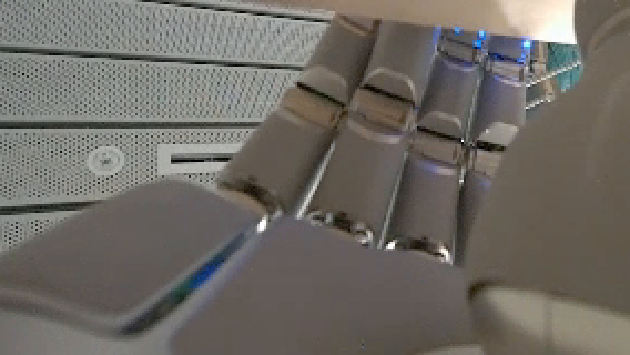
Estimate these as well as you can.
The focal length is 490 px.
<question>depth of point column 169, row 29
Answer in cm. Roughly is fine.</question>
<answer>Around 160cm.</answer>
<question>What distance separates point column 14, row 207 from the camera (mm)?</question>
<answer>Roughly 1407mm from the viewpoint.</answer>
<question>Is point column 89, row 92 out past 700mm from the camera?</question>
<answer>Yes</answer>
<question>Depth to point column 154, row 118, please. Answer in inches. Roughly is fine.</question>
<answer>59in.</answer>
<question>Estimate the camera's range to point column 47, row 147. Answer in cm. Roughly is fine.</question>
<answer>It's 145cm away.</answer>
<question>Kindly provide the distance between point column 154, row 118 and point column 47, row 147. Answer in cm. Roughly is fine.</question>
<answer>I'd say 22cm.</answer>
